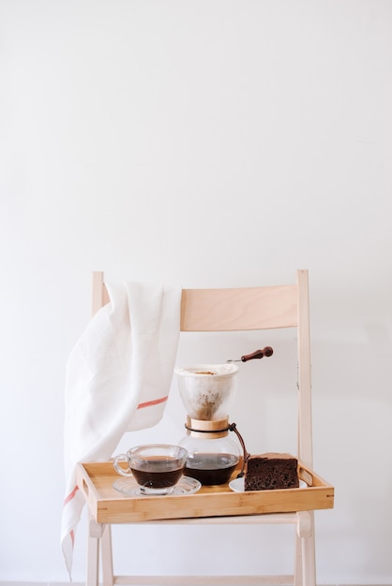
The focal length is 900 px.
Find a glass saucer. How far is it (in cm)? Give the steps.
Position in the image: (138, 490)
Edges: (113, 487), (201, 487)
Apparent size = 201 - 113 = 88 px
True size ≈ 14.0 cm
Depth = focal length · true size / apparent size = 900 · 14.0 / 88 = 143.2 cm
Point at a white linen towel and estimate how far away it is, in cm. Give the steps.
Position in the image: (117, 381)
Edges: (69, 575), (154, 285)
Apparent size = √((154 - 69)² + (575 - 285)²) = 302 px
True size ≈ 53.7 cm
Depth = focal length · true size / apparent size = 900 · 53.7 / 302 = 160.0 cm
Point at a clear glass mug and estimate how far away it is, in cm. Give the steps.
Position in the image: (154, 466)
Edges: (113, 466), (184, 467)
Apparent size = √((184 - 113)² + (467 - 466)²) = 71 px
True size ≈ 10.9 cm
Depth = focal length · true size / apparent size = 900 · 10.9 / 71 = 138.2 cm
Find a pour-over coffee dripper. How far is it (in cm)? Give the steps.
Position in the image: (212, 418)
Edges: (208, 484), (215, 364)
Apparent size = √((215 - 208)² + (484 - 364)²) = 120 px
True size ≈ 19.9 cm
Depth = focal length · true size / apparent size = 900 · 19.9 / 120 = 149.2 cm
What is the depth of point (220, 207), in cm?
188.8
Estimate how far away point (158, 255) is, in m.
1.884
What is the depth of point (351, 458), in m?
1.865
